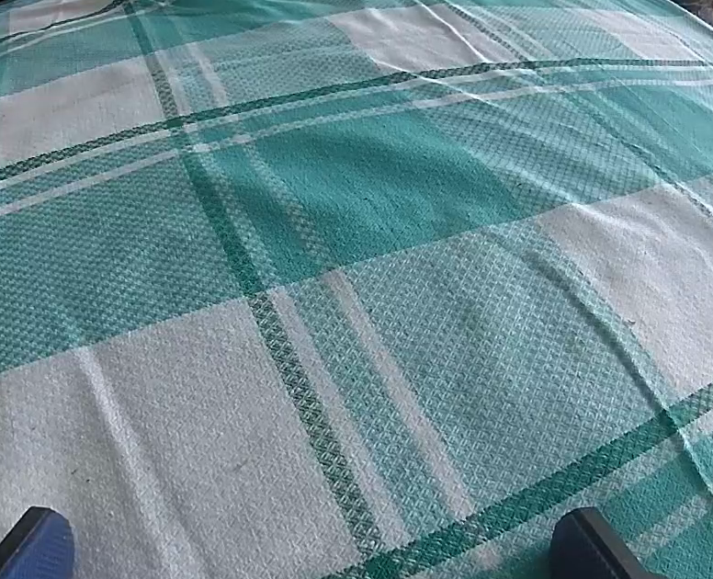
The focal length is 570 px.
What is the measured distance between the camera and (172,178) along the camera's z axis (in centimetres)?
18.0

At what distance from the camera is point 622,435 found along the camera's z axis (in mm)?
126

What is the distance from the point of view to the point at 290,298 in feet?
0.488

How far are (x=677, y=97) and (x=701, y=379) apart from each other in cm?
19.6

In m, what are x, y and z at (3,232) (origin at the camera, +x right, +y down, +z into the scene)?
(-0.117, -0.022, 0.163)

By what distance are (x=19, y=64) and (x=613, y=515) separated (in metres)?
0.330

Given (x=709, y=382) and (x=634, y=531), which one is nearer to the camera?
(x=634, y=531)

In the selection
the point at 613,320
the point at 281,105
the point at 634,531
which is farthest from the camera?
the point at 281,105

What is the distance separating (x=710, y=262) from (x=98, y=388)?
0.650ft

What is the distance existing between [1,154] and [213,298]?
0.126 metres

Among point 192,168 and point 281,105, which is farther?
point 281,105

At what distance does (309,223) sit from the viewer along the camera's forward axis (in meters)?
0.168

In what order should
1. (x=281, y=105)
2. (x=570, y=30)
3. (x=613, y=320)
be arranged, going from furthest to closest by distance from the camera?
(x=570, y=30) → (x=281, y=105) → (x=613, y=320)

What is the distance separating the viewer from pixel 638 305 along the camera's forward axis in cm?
15.6

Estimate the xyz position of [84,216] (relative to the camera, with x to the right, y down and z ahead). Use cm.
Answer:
(-8.7, -2.5, 16.8)

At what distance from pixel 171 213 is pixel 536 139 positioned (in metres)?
0.139

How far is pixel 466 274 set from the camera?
15.8cm

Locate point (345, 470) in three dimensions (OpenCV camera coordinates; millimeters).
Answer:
(-2, 39, 117)

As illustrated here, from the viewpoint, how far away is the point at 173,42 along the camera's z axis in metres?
0.258

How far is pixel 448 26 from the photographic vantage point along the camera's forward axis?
282 mm

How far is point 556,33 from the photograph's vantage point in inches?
11.65

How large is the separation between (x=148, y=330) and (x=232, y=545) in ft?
0.202

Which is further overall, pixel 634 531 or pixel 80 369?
pixel 80 369
